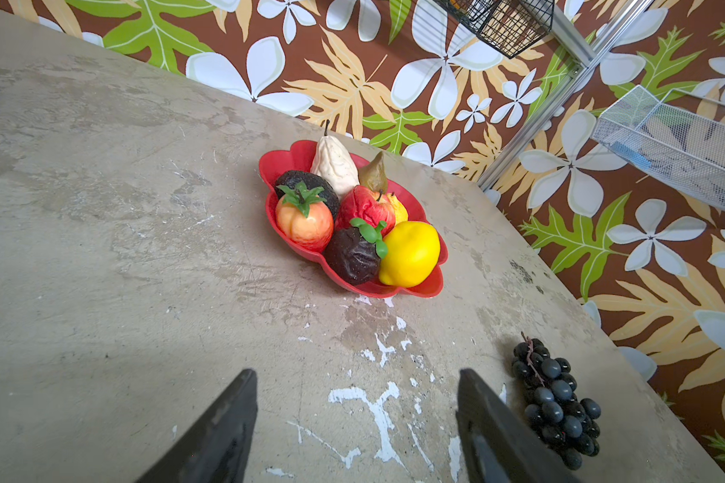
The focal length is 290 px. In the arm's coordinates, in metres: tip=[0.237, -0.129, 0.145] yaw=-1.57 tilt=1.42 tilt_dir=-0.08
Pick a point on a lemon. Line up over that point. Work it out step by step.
Lemon: pixel (412, 240)
Going straight down, the gripper lands: below the image
Gap right in the image ≈ 0.103 m
Gap up in the image ≈ 0.196 m
Image right, in the arm's axes = (cos(yaw), sin(yaw)) = (cos(-1.57), sin(-1.57)) = (0.001, -1.000)
Image up, in the arm's axes = (-sin(yaw), cos(yaw)) = (1.000, 0.001)
Move = gap right · image right + gap up · image up = 0.103 · (0.001, -1.000) + 0.196 · (1.000, 0.001) = (0.196, -0.103) m
Target = tip + move = (0.237, -0.129) + (0.196, -0.103) = (0.433, -0.232) m
Length of the move = √(0.196² + (-0.103)²) = 0.221 m
Lined up already (within 0.02 m)? 0.221 ≥ 0.02, so no
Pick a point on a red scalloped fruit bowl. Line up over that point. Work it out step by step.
Red scalloped fruit bowl: pixel (296, 159)
Going straight down, the gripper lands: below the image
Gap right in the image ≈ -0.039 m
Gap up in the image ≈ 0.300 m
Image right, in the arm's axes = (cos(yaw), sin(yaw)) = (cos(-1.57), sin(-1.57)) = (0.001, -1.000)
Image up, in the arm's axes = (-sin(yaw), cos(yaw)) = (1.000, 0.001)
Move = gap right · image right + gap up · image up = -0.039 · (0.001, -1.000) + 0.300 · (1.000, 0.001) = (0.300, 0.039) m
Target = tip + move = (0.237, -0.129) + (0.300, 0.039) = (0.537, -0.090) m
Length of the move = √(0.300² + 0.039²) = 0.303 m
Lined up already (within 0.02 m)? 0.303 ≥ 0.02, so no
